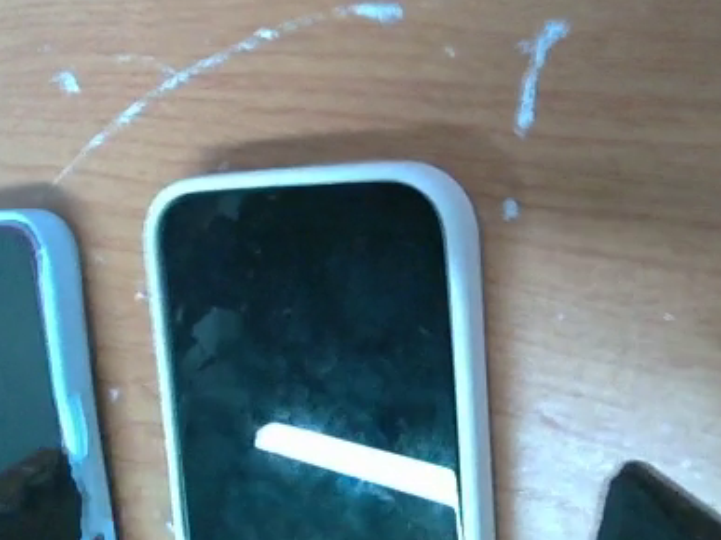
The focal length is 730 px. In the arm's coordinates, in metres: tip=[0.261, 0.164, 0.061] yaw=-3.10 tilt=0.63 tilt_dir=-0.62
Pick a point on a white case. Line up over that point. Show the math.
White case: pixel (461, 233)
Going straight down, the gripper lands at: (463, 390)
Error right in the image ≈ -0.001 m
Error up in the image ≈ 0.028 m
Image right, in the arm's axes = (cos(yaw), sin(yaw)) = (cos(-3.10), sin(-3.10)) = (-0.999, -0.042)
Image up, in the arm's axes = (-sin(yaw), cos(yaw)) = (0.042, -0.999)
Move = error right × image right + error up × image up = -0.001 × (-0.999, -0.042) + 0.028 × (0.042, -0.999) = (0.002, -0.028) m
Target = tip + move = (0.261, 0.164) + (0.002, -0.028) = (0.263, 0.136) m
Length of the move = √(0.002² + (-0.028)²) = 0.028 m
Already lined up (within 0.02 m)? 0.028 ≥ 0.02, so no
